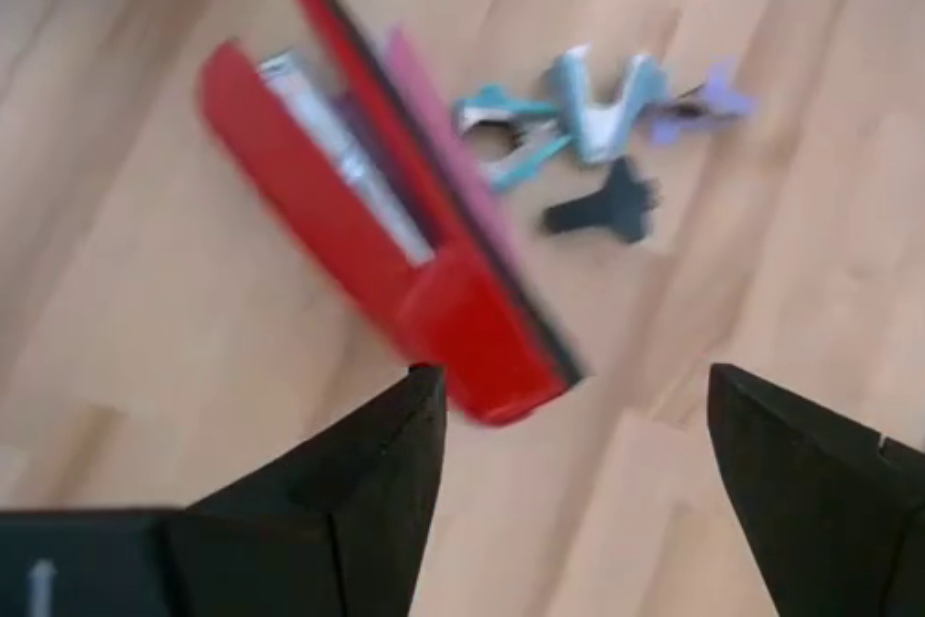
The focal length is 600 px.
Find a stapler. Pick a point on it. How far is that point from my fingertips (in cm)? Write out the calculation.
Where the fingertips would meet: at (583, 396), depth ≈ 11.0 cm
Stapler: at (446, 302), depth ≈ 19.5 cm
Forward = object depth − fingertip depth = 19.5 − 11.0 = 8.5 cm
Right of the fingertips ≈ -3.7 cm
Down from the fingertips ≈ -1.6 cm
Total distance = √(forward² + right² + down²) = √(8.5² + (-3.7)² + (-1.6)²) = 9.4 cm
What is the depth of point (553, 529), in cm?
28.3
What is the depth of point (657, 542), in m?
0.30
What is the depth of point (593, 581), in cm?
28.7
